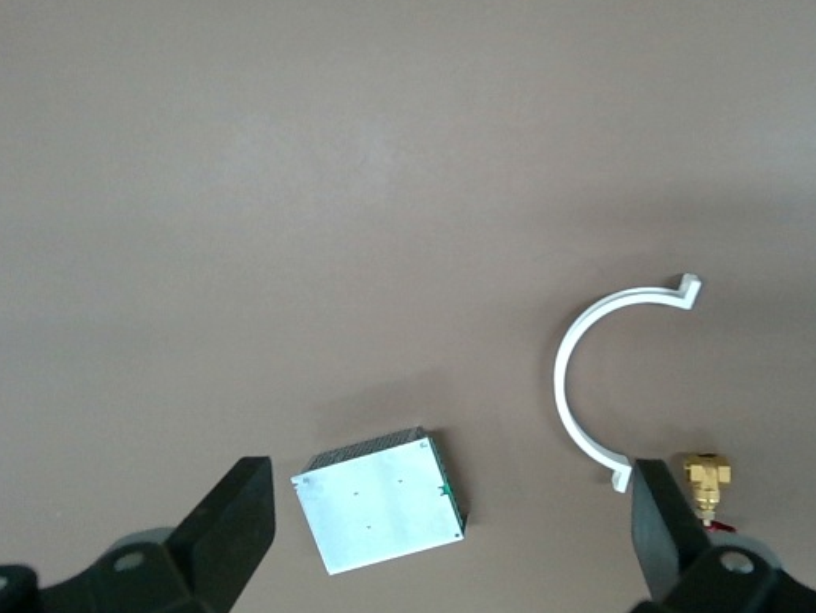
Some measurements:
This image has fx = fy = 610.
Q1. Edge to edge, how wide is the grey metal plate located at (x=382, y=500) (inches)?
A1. 5.3 in.

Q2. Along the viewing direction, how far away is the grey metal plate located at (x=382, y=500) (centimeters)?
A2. 53.4 cm.

